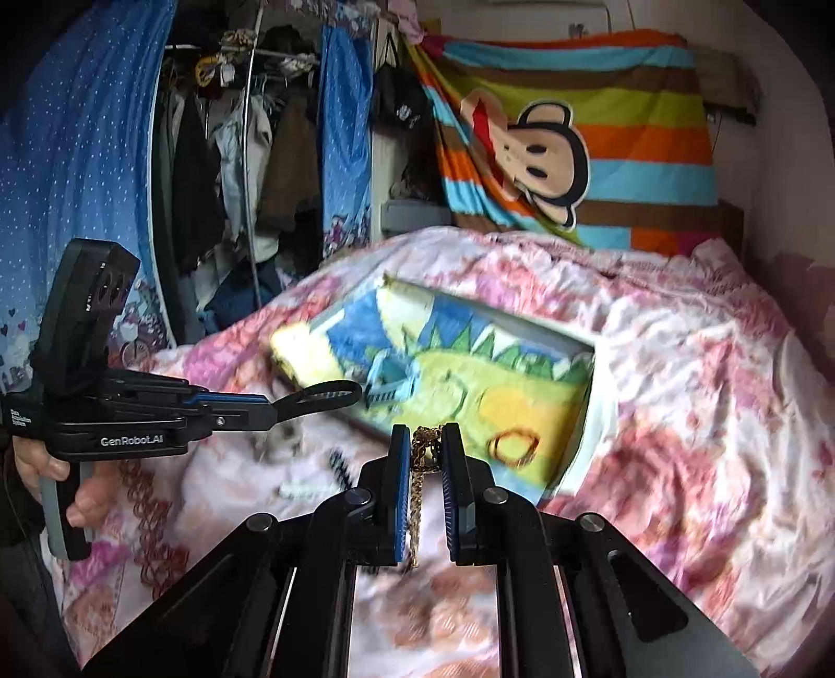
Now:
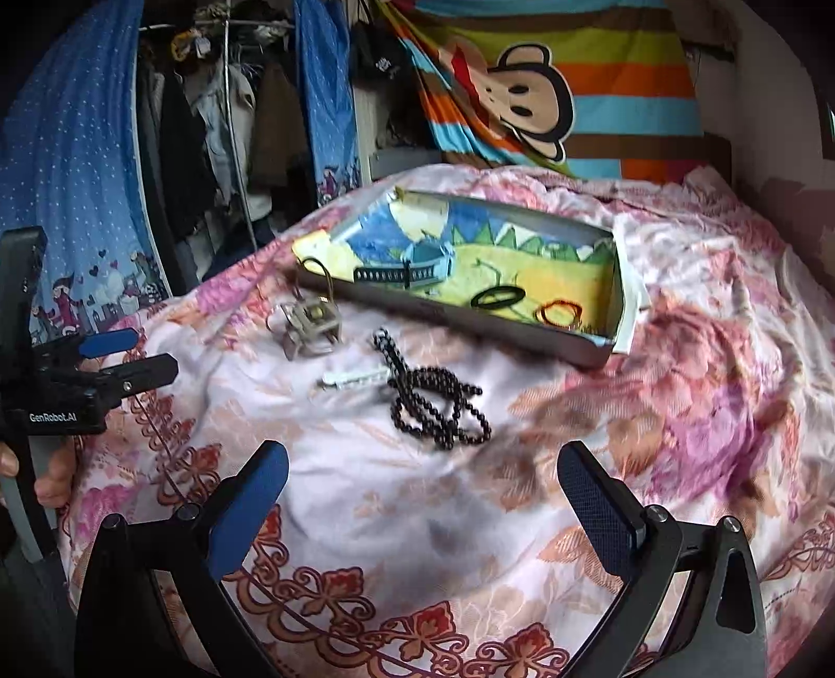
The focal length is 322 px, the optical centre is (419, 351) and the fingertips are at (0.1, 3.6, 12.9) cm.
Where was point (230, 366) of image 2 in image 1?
[203, 461]
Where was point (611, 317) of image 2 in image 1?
[568, 452]
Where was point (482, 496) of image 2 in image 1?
[382, 630]
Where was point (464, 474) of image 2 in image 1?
[378, 603]
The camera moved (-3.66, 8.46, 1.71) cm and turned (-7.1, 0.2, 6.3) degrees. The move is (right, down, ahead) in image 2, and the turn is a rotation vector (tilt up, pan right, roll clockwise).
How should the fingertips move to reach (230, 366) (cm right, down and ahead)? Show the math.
In image 1: (203, 461)
Lens distortion: too large to triangulate
Depth by eye ≈ 23.7 cm
Right of the camera ≈ -15.9 cm
Down from the camera ≈ 1.2 cm
From the fingertips = (right, down, depth) − fingertips = (-15.9, 1.2, 23.7) − (0.1, 3.6, 12.9) = (-16.0, -2.4, 10.8) cm
Between the fingers? no
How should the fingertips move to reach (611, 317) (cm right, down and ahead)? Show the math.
In image 1: (568, 452)
Lens distortion: too large to triangulate
Depth by eye ≈ 27.6 cm
Right of the camera ≈ 19.0 cm
Down from the camera ≈ -3.4 cm
From the fingertips = (right, down, depth) − fingertips = (19.0, -3.4, 27.6) − (0.1, 3.6, 12.9) = (18.9, -7.0, 14.7) cm
Between the fingers? no
